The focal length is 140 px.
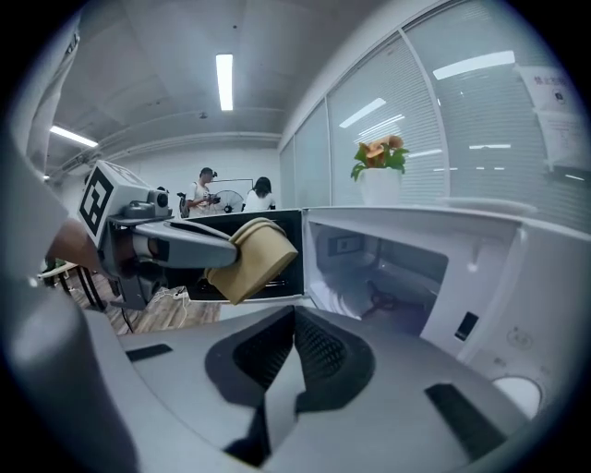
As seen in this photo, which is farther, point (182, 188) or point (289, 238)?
point (182, 188)

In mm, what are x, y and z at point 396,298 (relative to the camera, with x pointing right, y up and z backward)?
(225, -140, -263)

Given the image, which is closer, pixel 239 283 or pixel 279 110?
pixel 239 283

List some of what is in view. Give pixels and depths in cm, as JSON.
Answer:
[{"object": "container", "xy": [257, 257], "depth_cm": 14.0}]

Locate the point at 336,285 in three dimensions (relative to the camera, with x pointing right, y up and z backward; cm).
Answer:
(10.2, -12.8, -34.9)

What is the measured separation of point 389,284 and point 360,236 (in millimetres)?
165

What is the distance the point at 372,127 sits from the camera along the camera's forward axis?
2.743ft

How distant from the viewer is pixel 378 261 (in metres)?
0.416

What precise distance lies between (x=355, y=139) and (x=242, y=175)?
9.281 feet

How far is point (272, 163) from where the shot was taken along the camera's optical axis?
3.241m

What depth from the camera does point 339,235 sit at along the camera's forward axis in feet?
1.275

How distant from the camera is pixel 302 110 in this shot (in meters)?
1.769

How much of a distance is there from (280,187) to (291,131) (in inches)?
53.26

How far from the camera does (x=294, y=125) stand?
2128 millimetres

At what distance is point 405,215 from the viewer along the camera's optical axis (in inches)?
3.85

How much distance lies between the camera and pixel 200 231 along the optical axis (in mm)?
150

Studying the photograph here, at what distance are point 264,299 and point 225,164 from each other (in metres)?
3.561

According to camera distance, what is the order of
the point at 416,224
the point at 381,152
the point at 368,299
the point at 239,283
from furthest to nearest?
the point at 368,299 → the point at 381,152 → the point at 239,283 → the point at 416,224
